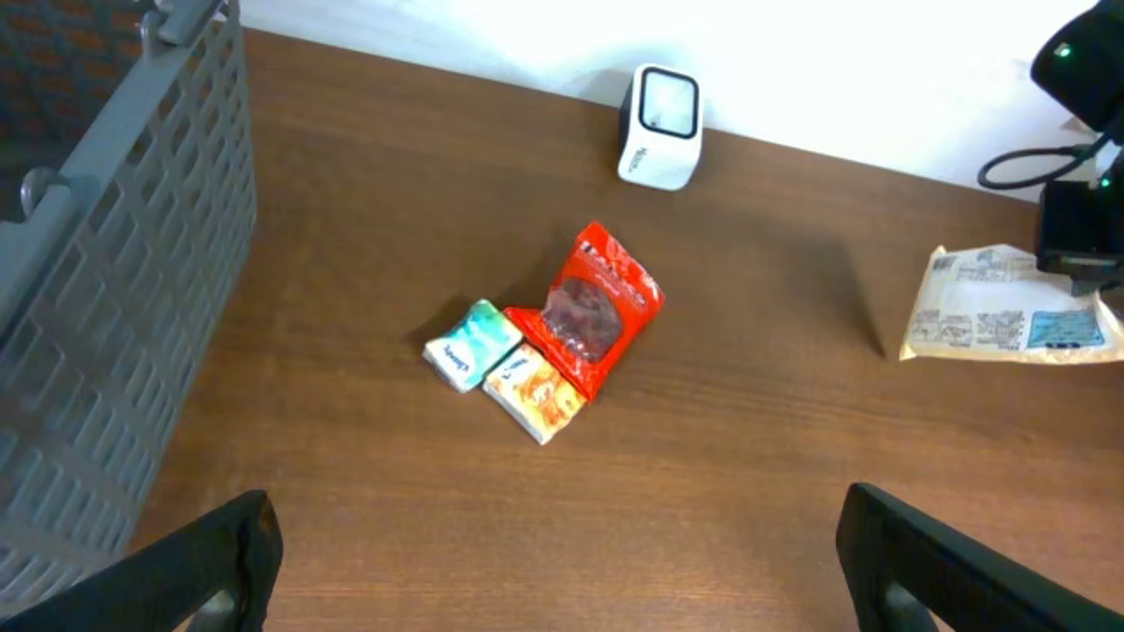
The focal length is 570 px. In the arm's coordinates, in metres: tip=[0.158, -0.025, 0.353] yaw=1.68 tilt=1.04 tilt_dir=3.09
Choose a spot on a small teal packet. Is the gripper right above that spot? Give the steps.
Small teal packet: at (469, 350)
Where the gripper would land: below the picture
Gap right in the picture ~ 0.009 m
Gap up in the picture ~ 0.212 m
Picture right, in the arm's axes = (cos(yaw), sin(yaw)) = (cos(1.68), sin(1.68)) = (-0.109, 0.994)
Picture up, in the arm's axes = (-sin(yaw), cos(yaw)) = (-0.994, -0.109)
Move = gap right * picture right + gap up * picture up = 0.009 * (-0.109, 0.994) + 0.212 * (-0.994, -0.109) = (-0.212, -0.014) m
New position = tip + move = (0.158, -0.025) + (-0.212, -0.014) = (-0.054, -0.039) m
Distance to move = sqrt((-0.212)**2 + (-0.014)**2) = 0.212 m
Lined up (within 0.02 m)? 0.212 >= 0.02, so no
